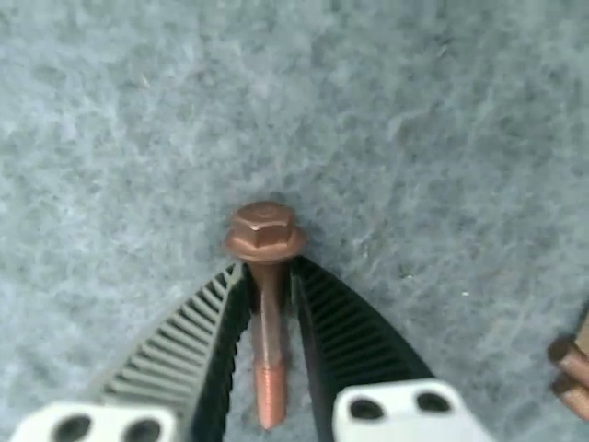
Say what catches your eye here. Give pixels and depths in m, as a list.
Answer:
- copper hex-head bolt (265,231): 0.106 m

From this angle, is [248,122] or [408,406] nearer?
[408,406]

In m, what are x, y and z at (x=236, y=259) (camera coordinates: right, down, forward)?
(-0.014, 0.011, 0.121)

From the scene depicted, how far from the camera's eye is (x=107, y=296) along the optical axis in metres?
0.122

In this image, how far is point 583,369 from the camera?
13.2 cm

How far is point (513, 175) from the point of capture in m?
0.122

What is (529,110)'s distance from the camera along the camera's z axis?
11.6cm

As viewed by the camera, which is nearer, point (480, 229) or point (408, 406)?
point (408, 406)

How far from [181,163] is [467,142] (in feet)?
0.261

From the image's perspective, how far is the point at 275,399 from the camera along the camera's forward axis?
127 mm

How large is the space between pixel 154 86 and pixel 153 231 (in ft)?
0.128

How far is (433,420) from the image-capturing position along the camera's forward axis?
2.72 inches

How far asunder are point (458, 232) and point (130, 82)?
101 millimetres

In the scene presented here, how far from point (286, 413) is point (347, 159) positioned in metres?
0.088

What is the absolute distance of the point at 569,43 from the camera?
4.38 inches

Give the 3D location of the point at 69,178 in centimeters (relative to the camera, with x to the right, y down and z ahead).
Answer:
(-5.8, -1.1, 11.1)

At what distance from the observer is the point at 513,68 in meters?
0.112
